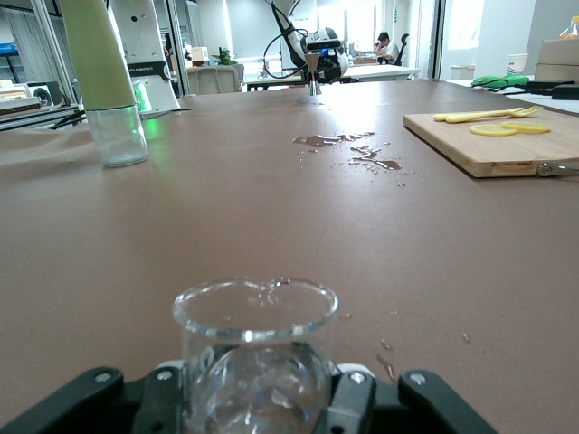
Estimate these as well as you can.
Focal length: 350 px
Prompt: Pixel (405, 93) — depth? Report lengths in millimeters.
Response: approx. 1126mm

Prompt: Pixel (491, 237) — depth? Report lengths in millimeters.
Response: approx. 251mm

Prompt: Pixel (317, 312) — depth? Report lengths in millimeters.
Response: approx. 177mm

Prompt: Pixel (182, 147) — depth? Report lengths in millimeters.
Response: approx. 605mm

